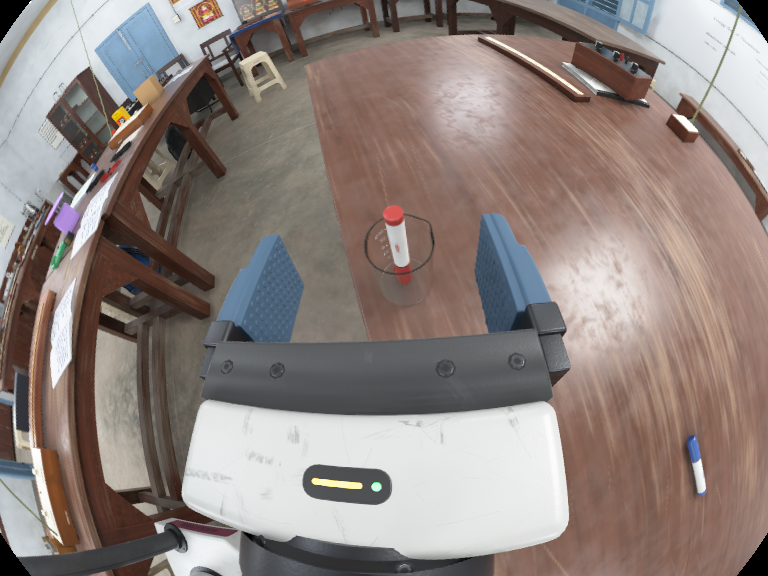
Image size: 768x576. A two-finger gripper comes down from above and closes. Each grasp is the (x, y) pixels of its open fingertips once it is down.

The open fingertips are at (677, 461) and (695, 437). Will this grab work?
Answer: No

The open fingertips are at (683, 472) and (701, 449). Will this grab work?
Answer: Yes

